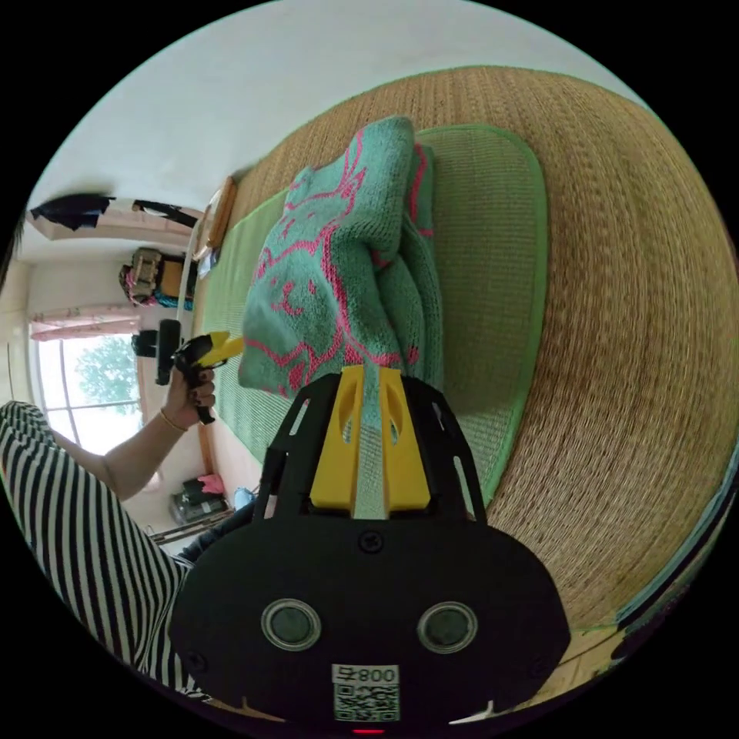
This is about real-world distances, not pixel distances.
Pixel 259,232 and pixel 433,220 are 50 cm apart.
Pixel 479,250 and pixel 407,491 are 24 cm apart.
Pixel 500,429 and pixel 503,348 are 8 cm apart.
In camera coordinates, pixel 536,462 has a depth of 17 cm.
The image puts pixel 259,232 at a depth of 47 cm.
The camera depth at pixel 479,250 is 19 cm.
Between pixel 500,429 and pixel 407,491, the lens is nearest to pixel 407,491.
